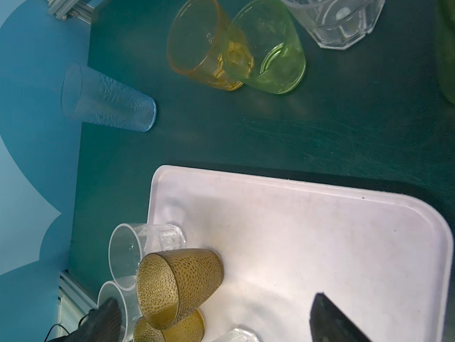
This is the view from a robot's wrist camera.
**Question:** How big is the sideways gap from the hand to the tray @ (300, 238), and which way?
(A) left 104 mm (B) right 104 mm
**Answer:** (B)

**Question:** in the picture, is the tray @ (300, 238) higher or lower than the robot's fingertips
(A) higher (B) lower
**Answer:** (A)

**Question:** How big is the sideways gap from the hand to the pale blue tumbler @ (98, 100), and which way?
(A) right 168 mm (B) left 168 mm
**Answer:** (B)

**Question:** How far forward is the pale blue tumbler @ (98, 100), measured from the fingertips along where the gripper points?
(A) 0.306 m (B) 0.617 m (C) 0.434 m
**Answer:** (A)

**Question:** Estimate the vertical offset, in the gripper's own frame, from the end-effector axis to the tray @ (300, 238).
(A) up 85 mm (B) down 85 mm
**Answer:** (B)

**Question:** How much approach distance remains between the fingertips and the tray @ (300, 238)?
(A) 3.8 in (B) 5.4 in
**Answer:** (B)

